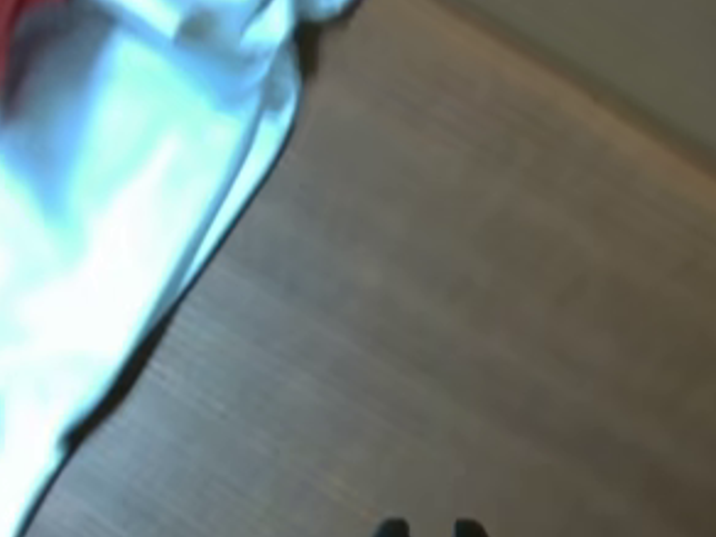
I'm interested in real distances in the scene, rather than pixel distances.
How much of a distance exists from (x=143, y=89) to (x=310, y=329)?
8.3cm

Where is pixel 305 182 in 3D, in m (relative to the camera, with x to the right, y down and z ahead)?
(-0.015, -0.026, 0.242)

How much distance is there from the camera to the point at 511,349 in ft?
0.74

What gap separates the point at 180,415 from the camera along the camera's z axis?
222 millimetres

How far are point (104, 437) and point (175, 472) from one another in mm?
22

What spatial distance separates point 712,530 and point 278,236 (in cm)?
14.8

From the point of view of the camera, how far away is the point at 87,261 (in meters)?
0.22

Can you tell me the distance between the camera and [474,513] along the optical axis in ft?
0.69

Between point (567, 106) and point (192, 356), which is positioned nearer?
point (192, 356)

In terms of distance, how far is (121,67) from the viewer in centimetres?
23.3

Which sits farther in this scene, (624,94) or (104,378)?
(624,94)

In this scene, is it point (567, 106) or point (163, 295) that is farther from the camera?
point (567, 106)

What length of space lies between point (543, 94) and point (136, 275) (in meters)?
0.14

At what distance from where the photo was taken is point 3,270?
22.1 centimetres

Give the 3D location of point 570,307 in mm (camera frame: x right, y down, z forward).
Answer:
(62, 12, 229)

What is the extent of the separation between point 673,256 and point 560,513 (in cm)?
8.4

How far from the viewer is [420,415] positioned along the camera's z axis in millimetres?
220

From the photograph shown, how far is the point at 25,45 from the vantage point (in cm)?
22.9

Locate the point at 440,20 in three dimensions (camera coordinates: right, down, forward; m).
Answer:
(0.027, -0.081, 0.259)

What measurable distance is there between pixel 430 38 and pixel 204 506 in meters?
0.16

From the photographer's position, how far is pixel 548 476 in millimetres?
214
